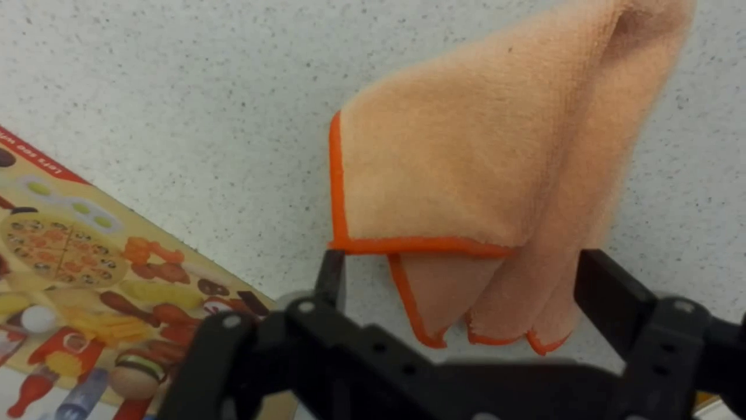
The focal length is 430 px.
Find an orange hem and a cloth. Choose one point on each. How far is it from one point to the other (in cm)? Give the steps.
Orange hem: pixel (412, 244), depth: about 17.1 cm
Cloth: pixel (480, 144), depth: about 16.7 cm
Offset across the image: about 4.7 cm
Depth offset = 17.1 - 16.7 = 0.4 cm
Distance = sqrt(offset across the image^2 + depth offset^2) = sqrt(4.7^2 + 0.4^2) = 4.7 cm
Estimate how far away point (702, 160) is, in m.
0.195
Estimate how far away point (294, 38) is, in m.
0.193
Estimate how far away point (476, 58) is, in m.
0.164
